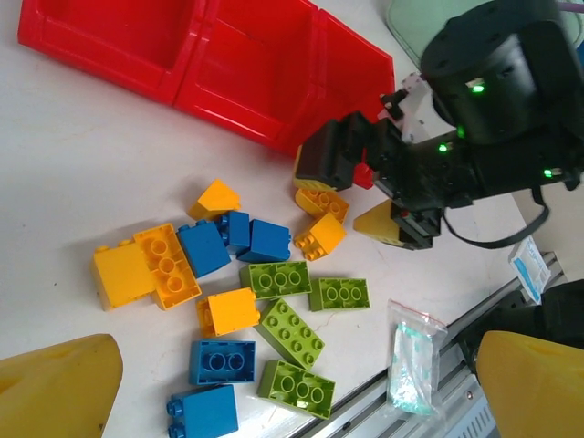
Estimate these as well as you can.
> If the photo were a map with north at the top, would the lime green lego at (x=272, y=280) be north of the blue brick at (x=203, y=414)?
Yes.
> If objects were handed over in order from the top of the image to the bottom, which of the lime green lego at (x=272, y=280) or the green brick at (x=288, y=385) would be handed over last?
The green brick.
